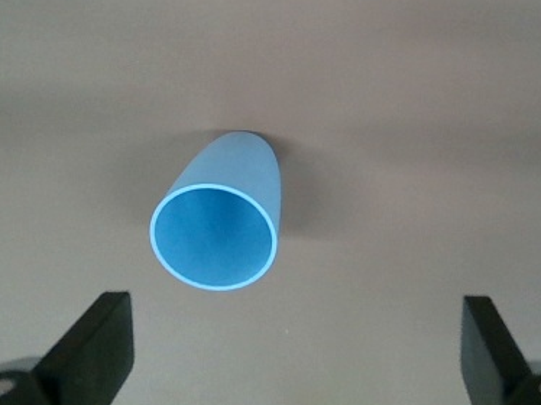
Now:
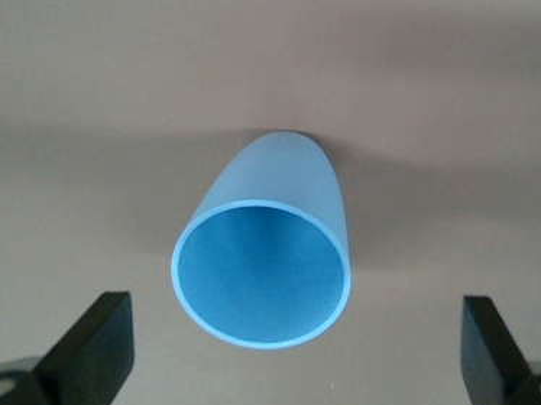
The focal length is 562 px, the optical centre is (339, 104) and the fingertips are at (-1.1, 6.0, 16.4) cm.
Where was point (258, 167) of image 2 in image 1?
[219, 159]
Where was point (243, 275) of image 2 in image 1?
[207, 238]
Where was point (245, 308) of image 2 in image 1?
[208, 261]
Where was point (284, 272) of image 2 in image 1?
[237, 238]
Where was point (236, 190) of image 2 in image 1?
[202, 175]
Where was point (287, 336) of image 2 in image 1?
[236, 281]
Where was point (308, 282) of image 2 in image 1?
[254, 245]
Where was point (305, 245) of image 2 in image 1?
[252, 221]
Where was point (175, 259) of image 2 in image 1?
[153, 224]
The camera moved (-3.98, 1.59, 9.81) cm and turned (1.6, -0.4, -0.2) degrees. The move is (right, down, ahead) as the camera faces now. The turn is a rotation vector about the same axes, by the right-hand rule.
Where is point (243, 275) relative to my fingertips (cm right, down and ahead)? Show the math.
In image 1: (207, 238)
Lens distortion: small
Corrected for the turn = (207, 238) rotated by (-1.6, 0.4, 0.2) degrees = (210, 254)
Disparity in x = 210 - 243 = -33 px
Pixels from centre = 210 - 339 = -129 px
Depth = (focal length * move right - pixels from centre * move ahead) / disparity = (562 * (-3.98) - (-129) * 9.81) / (-33) = (-2236.76 - (-1265.49)) / (-33) = -971.27 / (-33) = 29.4 cm
Right of the camera = (x - centre x) * depth / focal length = (243 - 339) * 29.4 / 562 = -5.0 cm
Down from the camera = (y - centre y) * depth / focal length = (275 - 104) * 29.4 / 562 = 8.9 cm
Offset = (right, down, depth) - fingertips = (-5.0, 8.9, 29.4) - (-1.1, 6.0, 16.4) = (-3.9, 2.9, 13.0) cm
Would closing now pinch that exact spot? no
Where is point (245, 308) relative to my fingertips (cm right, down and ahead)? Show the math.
In image 1: (208, 261)
Lens distortion: small
Corrected for the turn = (208, 261) rotated by (-1.6, 0.4, 0.2) degrees = (210, 277)
Disparity in x = 210 - 245 = -35 px
Pixels from centre = 210 - 339 = -129 px
Depth = (focal length * move right - pixels from centre * move ahead) / disparity = (562 * (-3.98) - (-129) * 9.81) / (-35) = (-2236.76 - (-1265.49)) / (-35) = -971.27 / (-35) = 27.8 cm
Right of the camera = (x - centre x) * depth / focal length = (245 - 339) * 27.8 / 562 = -4.6 cm
Down from the camera = (y - centre y) * depth / focal length = (308 - 104) * 27.8 / 562 = 10.1 cm
Offset = (right, down, depth) - fingertips = (-4.6, 10.1, 27.8) - (-1.1, 6.0, 16.4) = (-3.5, 4.1, 11.4) cm
Would closing now pinch that exact spot? no
